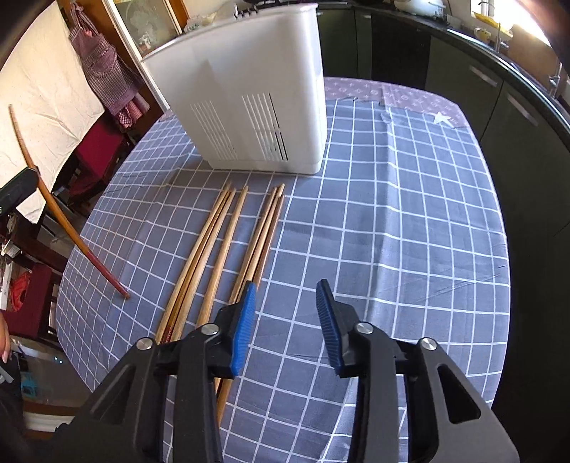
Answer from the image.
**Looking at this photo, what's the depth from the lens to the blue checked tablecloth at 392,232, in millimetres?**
168mm.

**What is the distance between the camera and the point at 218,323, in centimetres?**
8.5cm.

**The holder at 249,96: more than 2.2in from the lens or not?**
Yes.

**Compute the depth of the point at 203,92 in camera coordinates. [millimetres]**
139mm.

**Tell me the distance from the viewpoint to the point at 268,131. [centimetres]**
16.8cm.

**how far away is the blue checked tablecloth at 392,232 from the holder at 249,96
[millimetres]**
156mm.

